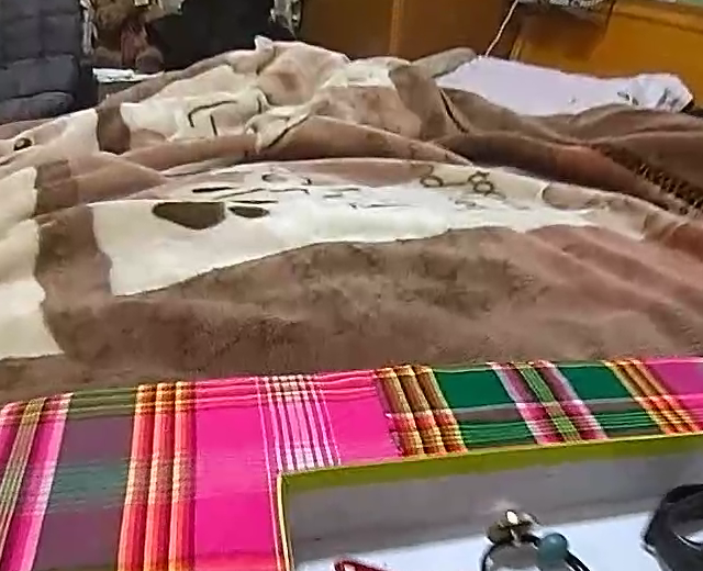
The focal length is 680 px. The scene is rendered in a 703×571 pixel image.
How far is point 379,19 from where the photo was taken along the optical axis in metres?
1.967

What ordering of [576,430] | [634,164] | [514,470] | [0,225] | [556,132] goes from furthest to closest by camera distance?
[556,132] > [634,164] > [0,225] > [576,430] > [514,470]

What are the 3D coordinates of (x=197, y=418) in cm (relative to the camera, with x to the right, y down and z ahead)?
(-7.6, 6.3, 32.0)

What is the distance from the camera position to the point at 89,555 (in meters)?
0.234

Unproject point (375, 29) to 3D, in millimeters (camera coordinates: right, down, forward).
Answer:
(57, -803, 1990)

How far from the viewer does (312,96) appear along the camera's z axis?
4.116 ft

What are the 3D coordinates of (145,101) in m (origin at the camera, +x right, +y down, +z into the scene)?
(-0.386, -0.362, 1.210)

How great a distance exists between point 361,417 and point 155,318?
26.5 centimetres

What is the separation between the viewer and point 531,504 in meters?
0.257

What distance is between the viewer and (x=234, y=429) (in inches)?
12.31

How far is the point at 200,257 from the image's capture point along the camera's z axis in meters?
0.638

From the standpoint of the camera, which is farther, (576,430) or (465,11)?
(465,11)

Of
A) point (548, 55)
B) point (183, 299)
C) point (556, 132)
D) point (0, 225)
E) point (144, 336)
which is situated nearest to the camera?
point (144, 336)

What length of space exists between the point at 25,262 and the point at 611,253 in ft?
2.042

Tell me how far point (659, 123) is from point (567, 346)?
0.655 meters

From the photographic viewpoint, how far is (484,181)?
94.6cm

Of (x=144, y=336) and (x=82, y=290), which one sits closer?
(x=144, y=336)

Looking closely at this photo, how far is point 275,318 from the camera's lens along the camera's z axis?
1.790 ft

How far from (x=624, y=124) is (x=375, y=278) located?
0.677 metres

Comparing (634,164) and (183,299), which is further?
(634,164)

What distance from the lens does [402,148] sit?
1.051 metres

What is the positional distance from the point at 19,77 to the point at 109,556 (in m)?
2.231

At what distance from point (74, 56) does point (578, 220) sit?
192.1cm
